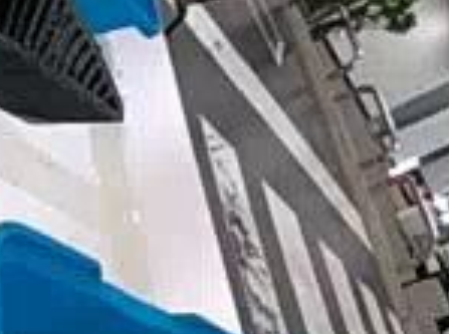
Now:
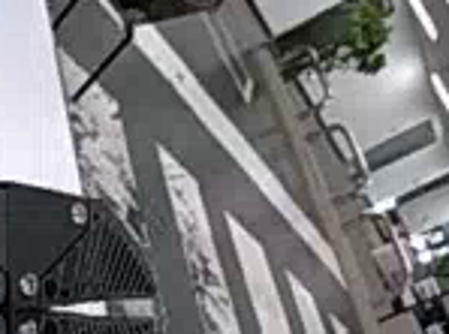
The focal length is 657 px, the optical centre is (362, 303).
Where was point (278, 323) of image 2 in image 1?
[313, 294]
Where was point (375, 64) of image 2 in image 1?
[405, 23]
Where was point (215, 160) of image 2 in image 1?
[251, 128]
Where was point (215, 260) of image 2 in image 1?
[254, 231]
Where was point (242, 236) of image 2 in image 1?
[277, 204]
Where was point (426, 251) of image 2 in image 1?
out of view
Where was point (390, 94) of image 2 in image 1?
[418, 52]
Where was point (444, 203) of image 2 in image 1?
out of view
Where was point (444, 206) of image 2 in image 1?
out of view
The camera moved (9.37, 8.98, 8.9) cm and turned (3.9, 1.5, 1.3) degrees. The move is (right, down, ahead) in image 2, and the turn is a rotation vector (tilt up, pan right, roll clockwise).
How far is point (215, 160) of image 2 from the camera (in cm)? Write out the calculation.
In image 1: (251, 128)
Lens distortion: small
Corrected for the turn = (251, 128) rotated by (-3.9, -1.5, -1.3) degrees = (232, 177)
Shift in x = 232 - 215 = 17 px
Pixels from centre = 232 - 362 = -130 px
Depth = (focal length * move right - pixels from centre * move ahead) / shift = (657 * 9.37 - (-130) * 8.9) / 17 = (6156.09 - (-1157)) / 17 = 7313.09 / 17 = 430.2 cm
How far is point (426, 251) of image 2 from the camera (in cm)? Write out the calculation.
In image 1: out of view, so can't triangulate
Estimated depth: about 706.3 cm
